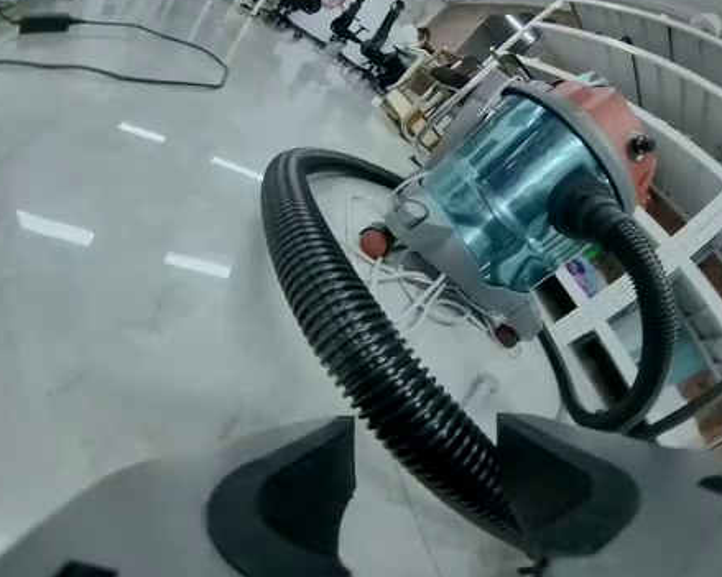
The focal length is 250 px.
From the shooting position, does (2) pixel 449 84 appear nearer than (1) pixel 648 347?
No

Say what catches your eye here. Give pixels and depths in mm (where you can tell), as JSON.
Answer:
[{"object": "hose", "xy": [334, 296]}, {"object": "drum", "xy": [517, 191], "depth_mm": 268}]

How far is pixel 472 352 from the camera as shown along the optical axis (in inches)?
14.33

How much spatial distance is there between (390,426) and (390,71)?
422.7 cm

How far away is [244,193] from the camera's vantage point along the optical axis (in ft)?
1.016

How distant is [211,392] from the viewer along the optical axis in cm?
16.6

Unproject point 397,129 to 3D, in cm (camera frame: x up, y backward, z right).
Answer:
(112.5, -157.6, 20.4)

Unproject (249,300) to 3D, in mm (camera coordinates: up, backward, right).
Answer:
(-10, -228, -102)

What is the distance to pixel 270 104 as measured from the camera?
0.551 m

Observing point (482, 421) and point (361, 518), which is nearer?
point (361, 518)

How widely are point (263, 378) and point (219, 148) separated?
1.102 feet

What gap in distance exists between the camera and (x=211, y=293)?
211mm

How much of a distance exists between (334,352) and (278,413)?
0.092 metres

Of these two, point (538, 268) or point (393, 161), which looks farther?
point (393, 161)

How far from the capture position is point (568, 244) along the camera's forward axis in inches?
10.68

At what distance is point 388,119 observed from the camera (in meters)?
1.675

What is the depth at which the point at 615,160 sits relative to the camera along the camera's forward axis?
17.8 cm

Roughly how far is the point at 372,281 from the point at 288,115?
0.527 m
